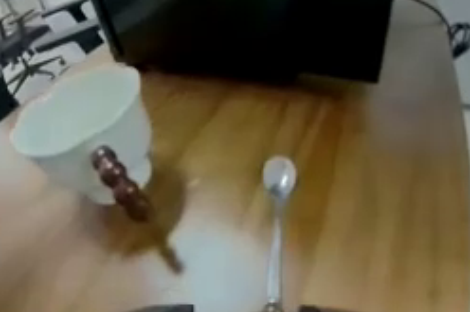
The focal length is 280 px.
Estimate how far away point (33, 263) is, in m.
0.20
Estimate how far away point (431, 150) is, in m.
0.23
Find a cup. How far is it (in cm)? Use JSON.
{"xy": [88, 123], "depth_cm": 23.1}
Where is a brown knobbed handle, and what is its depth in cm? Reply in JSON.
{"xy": [112, 171], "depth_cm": 15.5}
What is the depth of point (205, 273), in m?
0.18
